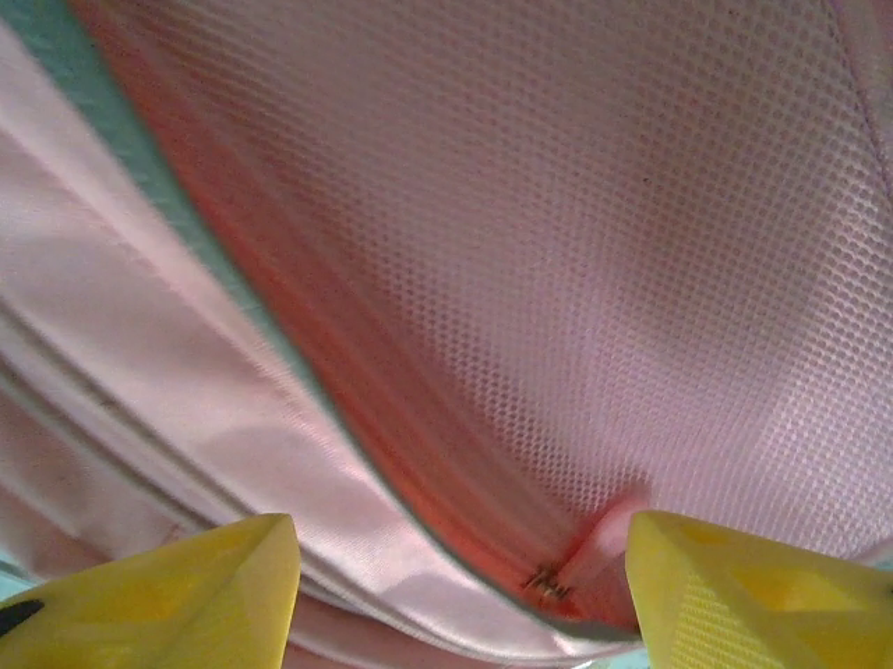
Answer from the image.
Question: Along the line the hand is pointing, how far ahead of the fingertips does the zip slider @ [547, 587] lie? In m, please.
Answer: Estimated 0.027 metres.

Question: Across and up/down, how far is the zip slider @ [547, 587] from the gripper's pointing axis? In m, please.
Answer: Go 0.023 metres to the right and 0.047 metres down.

